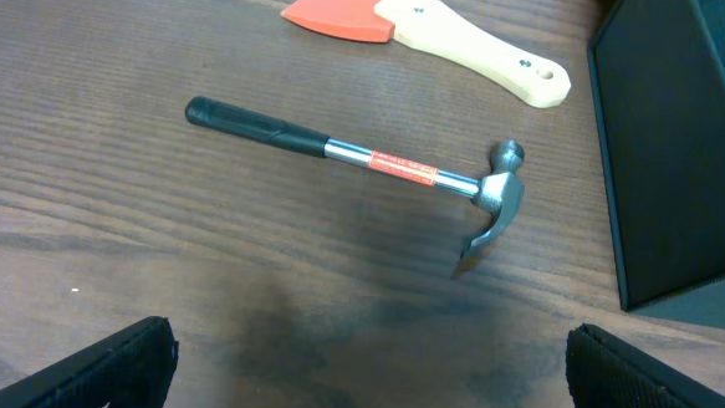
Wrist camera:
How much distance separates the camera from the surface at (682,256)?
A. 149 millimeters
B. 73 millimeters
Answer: A
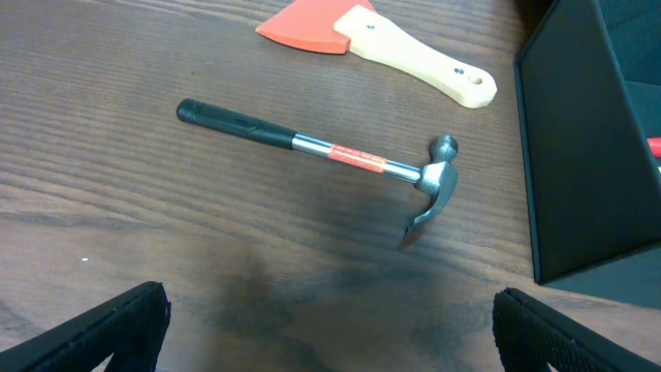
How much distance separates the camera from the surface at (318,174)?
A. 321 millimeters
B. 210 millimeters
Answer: B
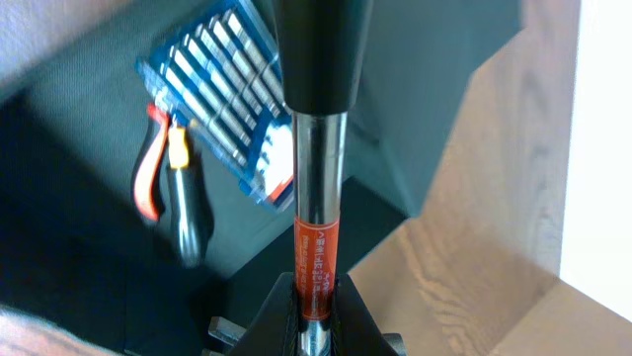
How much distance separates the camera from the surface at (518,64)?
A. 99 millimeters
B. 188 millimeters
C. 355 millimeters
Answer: C
